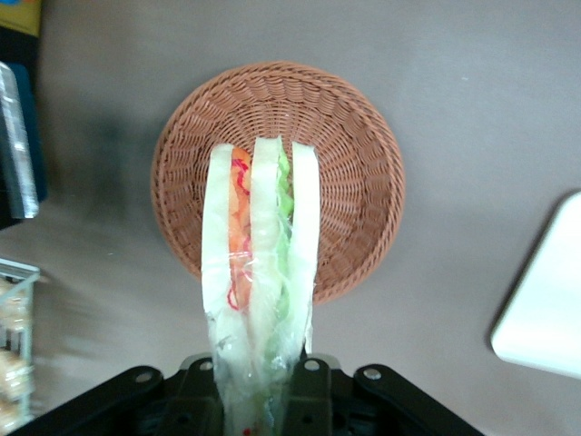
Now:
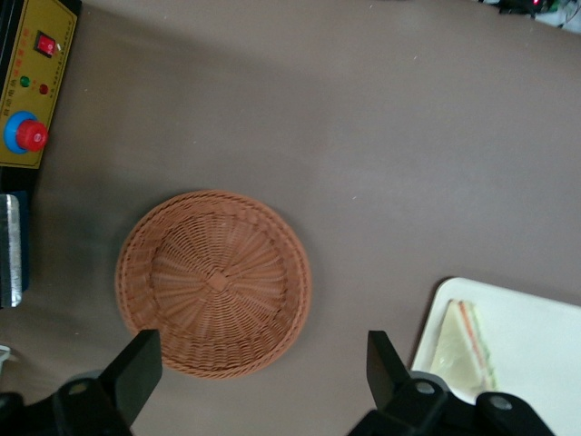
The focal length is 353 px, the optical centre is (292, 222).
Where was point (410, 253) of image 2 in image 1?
[532, 158]
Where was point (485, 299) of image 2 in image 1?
out of view
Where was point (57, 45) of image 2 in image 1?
out of view
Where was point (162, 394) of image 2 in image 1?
hidden
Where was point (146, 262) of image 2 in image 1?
[188, 167]
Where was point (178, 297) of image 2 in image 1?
hidden
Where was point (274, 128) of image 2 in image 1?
out of view
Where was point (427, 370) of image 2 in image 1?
[530, 304]
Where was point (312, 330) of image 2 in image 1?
[393, 254]
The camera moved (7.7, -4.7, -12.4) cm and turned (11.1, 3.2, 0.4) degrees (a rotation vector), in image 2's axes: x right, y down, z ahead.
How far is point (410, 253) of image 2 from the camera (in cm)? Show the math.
Match in image 1: (532, 158)
Lens distortion: small
Without the rotation = (532, 158) rotated by (-11.1, -3.2, -0.4) degrees = (500, 227)
Parallax in x = 500 - 410 = 90 px
Pixels from centre = 500 - 292 = 208 px
Depth = (focal length * move right - pixels from centre * move ahead) / parallax = (353 * 7.7 - 208 * (-12.4)) / 90 = (2718.1 - (-2579.2)) / 90 = 5297.3 / 90 = 58.9 cm
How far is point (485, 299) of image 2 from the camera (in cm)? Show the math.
Match in image 1: out of view, so can't triangulate
Depth ≈ 59.0 cm
